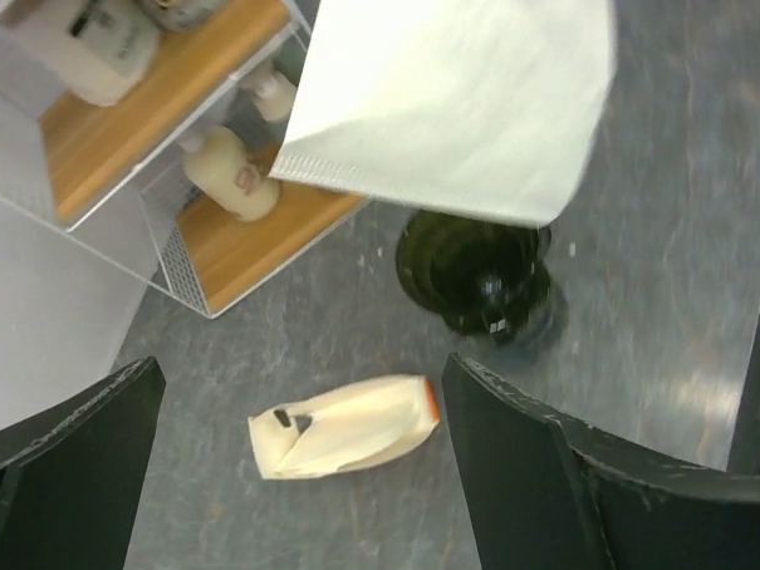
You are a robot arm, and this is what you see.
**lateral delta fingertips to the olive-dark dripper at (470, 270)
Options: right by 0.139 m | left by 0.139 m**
right by 0.139 m

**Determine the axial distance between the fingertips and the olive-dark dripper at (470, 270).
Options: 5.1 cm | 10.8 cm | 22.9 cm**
22.9 cm

